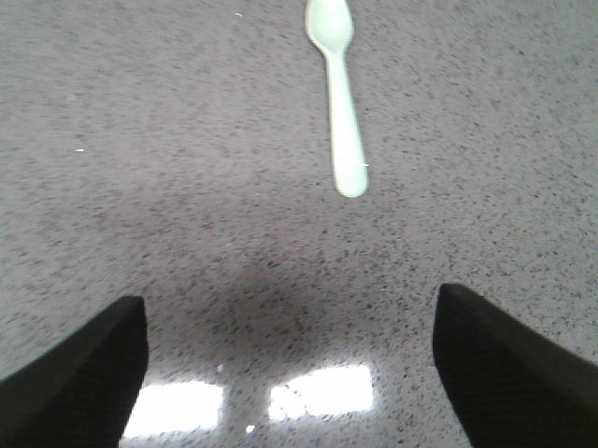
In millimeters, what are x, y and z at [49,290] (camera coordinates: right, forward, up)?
(-145, 280, -53)

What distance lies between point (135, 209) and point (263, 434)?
158mm

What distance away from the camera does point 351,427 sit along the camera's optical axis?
274mm

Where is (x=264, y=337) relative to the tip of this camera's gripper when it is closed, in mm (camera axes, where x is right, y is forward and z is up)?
(-15, 163, -52)

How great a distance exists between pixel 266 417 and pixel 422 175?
0.185 meters

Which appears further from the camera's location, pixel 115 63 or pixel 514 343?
pixel 115 63

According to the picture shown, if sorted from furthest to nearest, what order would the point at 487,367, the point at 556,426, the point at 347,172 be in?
1. the point at 347,172
2. the point at 487,367
3. the point at 556,426

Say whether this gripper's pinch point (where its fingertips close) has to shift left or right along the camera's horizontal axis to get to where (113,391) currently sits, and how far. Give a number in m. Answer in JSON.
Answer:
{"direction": "left", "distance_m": 0.034}

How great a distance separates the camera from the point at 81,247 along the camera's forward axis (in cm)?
28.8

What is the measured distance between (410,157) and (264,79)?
0.381 feet

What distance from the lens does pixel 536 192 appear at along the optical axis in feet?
1.052

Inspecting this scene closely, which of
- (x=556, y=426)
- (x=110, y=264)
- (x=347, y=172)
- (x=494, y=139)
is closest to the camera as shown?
(x=556, y=426)

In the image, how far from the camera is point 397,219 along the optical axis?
12.15 inches

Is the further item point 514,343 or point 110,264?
point 110,264

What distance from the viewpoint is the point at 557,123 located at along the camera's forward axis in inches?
13.20

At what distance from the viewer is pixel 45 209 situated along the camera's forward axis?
29.2 centimetres

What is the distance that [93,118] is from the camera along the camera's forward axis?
310 mm

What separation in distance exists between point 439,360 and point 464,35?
30.5 cm

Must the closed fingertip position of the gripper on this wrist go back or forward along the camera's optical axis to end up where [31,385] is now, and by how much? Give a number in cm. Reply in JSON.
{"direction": "back", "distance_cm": 4.7}

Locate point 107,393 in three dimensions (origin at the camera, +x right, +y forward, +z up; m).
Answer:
(-0.034, 0.086, -0.035)

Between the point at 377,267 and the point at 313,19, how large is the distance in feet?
0.597

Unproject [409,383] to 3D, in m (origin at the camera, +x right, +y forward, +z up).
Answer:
(0.074, 0.283, -0.110)

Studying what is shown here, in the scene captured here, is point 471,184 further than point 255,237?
Yes

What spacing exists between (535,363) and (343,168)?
231mm

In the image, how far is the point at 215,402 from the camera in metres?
0.272

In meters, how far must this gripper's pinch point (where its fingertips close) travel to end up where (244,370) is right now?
0.174

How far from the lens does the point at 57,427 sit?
6.7 cm
